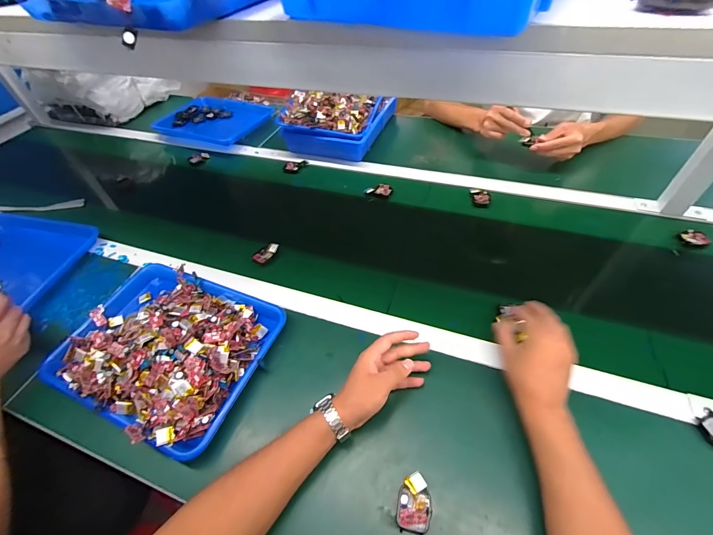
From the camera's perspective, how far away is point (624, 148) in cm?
80.0

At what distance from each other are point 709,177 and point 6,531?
128.4 cm

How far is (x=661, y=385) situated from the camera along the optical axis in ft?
1.529

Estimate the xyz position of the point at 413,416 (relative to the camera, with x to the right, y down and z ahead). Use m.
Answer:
(0.080, 0.208, 0.460)

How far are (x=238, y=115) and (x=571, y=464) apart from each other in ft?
3.895

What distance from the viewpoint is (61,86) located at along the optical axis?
96.9 cm

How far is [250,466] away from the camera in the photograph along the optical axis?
38.3 cm

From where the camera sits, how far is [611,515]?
31.5 centimetres

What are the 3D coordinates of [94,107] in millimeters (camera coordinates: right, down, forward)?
(-803, -490, 1008)

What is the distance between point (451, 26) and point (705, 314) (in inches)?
33.72

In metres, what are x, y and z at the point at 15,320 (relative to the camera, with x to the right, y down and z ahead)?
(-0.510, 0.079, 0.492)

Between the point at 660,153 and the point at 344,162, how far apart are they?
738mm

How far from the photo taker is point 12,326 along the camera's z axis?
485 mm

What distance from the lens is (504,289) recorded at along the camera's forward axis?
113.2cm

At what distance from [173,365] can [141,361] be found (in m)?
0.040

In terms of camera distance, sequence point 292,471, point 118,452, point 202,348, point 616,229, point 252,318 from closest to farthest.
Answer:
point 292,471
point 202,348
point 252,318
point 118,452
point 616,229

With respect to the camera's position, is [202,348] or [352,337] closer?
[202,348]

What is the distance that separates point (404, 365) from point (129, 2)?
1.456 ft

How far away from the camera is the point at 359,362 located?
1.439ft

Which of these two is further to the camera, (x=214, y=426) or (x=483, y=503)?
(x=214, y=426)

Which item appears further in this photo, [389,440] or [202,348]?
[202,348]

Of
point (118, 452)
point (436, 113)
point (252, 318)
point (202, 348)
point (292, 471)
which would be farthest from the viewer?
point (436, 113)

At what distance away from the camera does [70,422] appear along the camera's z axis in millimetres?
570
